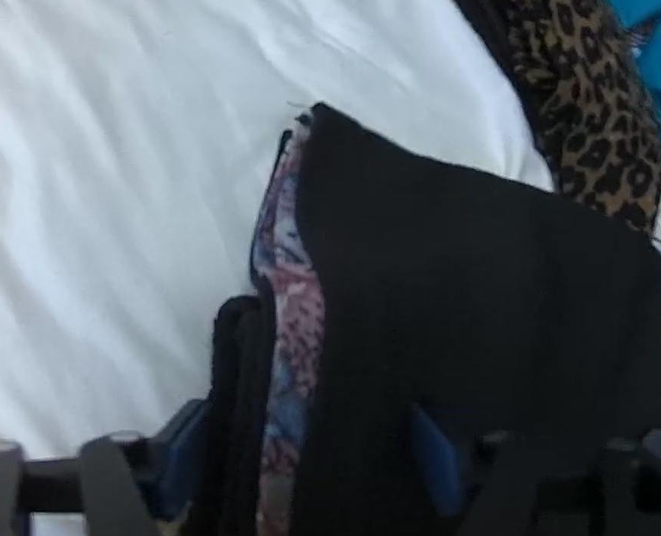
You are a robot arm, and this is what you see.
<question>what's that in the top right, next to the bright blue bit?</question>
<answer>it's a piece of leopard-print fabric.</answer>
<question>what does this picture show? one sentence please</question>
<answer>a gripper reaching over dark and patterned fabric items, some of them folded, lying on a white cloth surface.</answer>
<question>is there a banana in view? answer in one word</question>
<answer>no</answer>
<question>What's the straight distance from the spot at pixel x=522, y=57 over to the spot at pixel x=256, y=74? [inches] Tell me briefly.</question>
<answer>Just about 6.8 inches.</answer>
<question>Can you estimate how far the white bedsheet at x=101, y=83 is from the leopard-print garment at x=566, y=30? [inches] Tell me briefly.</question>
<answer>Around 10.2 inches.</answer>
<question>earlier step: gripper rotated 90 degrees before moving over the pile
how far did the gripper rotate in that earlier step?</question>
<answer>90 degrees</answer>
